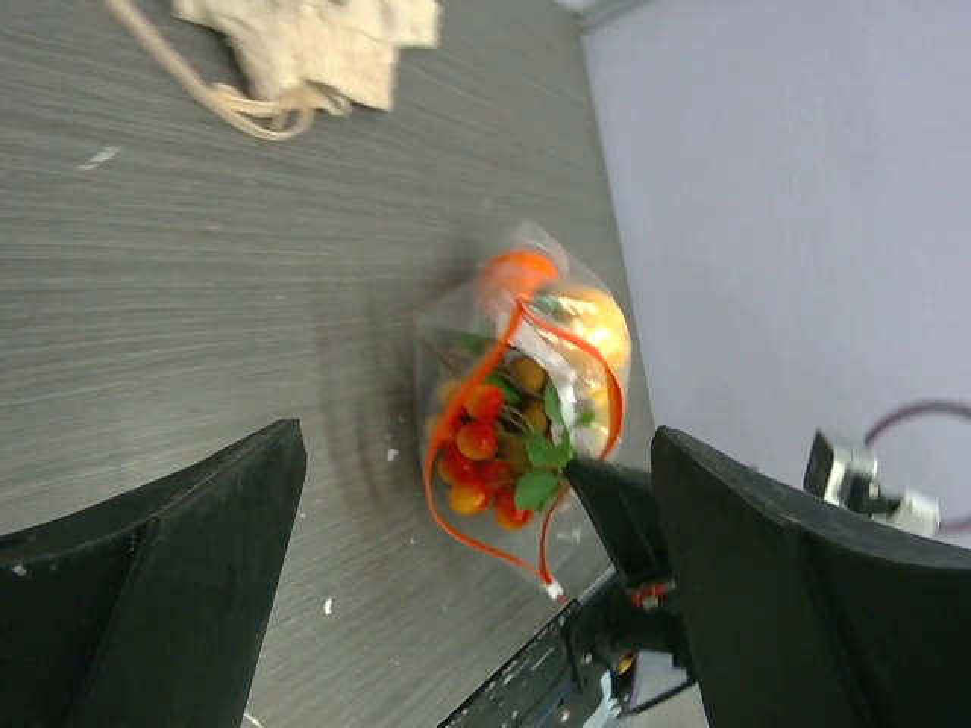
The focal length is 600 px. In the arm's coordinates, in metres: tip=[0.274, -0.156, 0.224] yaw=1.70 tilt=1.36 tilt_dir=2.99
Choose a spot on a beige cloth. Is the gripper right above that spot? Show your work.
Beige cloth: pixel (308, 53)
Going straight down, the gripper lands at: (111, 493)
Offset right in the image ≈ 0.040 m
Offset up in the image ≈ 0.269 m
Image right, in the arm's axes = (cos(yaw), sin(yaw)) = (cos(1.70), sin(1.70)) = (-0.129, 0.992)
Image up, in the arm's axes = (-sin(yaw), cos(yaw)) = (-0.992, -0.129)
Move = offset right · image right + offset up · image up = 0.040 · (-0.129, 0.992) + 0.269 · (-0.992, -0.129) = (-0.272, 0.005) m
Target = tip + move = (0.274, -0.156) + (-0.272, 0.005) = (0.002, -0.151) m
Distance to move = √((-0.272)² + 0.005²) = 0.272 m
Lined up (within 0.02 m)? 0.272 ≥ 0.02, so no
